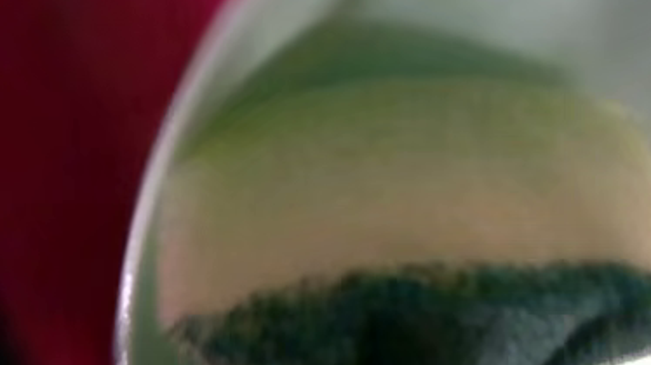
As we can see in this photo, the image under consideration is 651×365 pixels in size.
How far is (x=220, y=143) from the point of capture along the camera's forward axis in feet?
0.268

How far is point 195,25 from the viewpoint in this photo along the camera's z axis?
0.075 meters

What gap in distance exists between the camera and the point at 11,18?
0.073m

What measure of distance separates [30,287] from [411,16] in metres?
0.069

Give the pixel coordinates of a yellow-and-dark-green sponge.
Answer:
(415, 245)

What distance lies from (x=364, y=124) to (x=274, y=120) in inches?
0.50

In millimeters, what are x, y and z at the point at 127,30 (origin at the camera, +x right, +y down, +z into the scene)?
(-25, -19, 75)

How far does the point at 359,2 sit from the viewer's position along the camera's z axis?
0.076 metres

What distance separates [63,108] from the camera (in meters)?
0.078

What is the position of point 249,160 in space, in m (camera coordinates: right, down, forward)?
(-0.010, -0.003, 0.079)

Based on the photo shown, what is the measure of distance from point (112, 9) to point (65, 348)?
0.178 ft

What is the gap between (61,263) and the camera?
8.8 cm

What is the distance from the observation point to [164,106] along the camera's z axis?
79 mm

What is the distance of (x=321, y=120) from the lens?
3.11 inches
